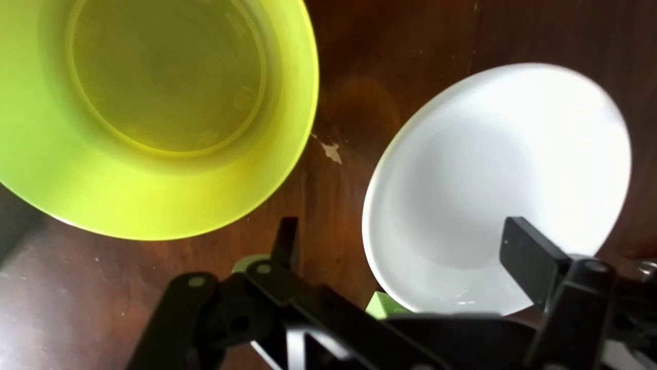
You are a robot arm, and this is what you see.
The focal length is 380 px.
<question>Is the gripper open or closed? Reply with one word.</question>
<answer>Open</answer>
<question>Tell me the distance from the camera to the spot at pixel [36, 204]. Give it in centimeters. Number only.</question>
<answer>13.5</answer>
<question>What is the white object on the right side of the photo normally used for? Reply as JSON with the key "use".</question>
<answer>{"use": "holding or serving food"}</answer>
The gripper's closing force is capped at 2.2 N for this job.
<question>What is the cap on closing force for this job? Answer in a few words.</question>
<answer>2.2 N</answer>
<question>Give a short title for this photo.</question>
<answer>Gripper above a wooden table</answer>
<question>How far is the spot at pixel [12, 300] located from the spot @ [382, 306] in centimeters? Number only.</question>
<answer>20.1</answer>
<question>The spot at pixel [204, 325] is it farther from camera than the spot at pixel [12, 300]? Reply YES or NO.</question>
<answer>NO.</answer>
